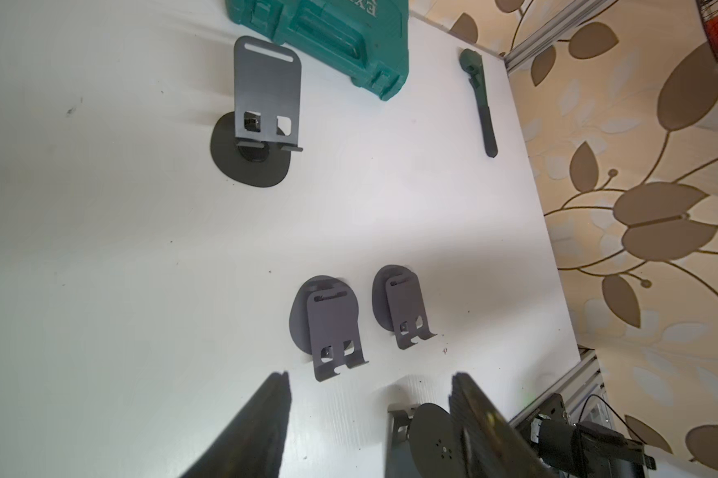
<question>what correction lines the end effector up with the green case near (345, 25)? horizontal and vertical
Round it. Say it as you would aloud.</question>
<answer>Three centimetres to the left, fifteen centimetres up</answer>
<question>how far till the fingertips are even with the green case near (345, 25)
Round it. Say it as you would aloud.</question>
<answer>Thirty-eight centimetres</answer>
